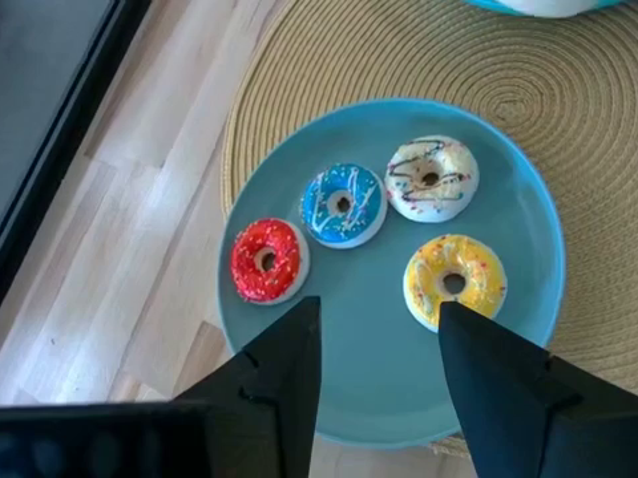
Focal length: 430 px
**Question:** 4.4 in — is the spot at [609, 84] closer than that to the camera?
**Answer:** No

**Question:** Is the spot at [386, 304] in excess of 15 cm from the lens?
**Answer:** Yes

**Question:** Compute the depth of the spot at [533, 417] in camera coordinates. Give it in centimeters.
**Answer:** 6.3 cm.

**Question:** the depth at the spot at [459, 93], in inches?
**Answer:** Roughly 10.0 in from the viewpoint.

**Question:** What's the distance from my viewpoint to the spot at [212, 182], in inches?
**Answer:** Its depth is about 12.1 in.

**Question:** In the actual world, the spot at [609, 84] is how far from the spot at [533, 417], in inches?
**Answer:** Estimated: 9.1 in.

